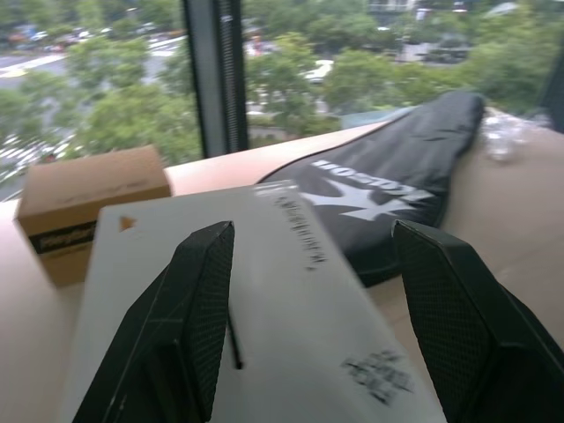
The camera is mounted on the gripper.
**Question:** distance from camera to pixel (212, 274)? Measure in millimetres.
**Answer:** approx. 77 mm

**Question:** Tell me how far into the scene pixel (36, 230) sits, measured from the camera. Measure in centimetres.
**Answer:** approx. 26.9 cm

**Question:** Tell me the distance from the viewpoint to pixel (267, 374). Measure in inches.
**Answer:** approx. 4.3 in

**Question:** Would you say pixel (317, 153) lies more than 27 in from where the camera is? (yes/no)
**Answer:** no

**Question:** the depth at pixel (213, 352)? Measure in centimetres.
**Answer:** approx. 7.5 cm

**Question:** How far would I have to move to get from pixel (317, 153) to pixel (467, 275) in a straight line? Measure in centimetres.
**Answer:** approx. 41.8 cm

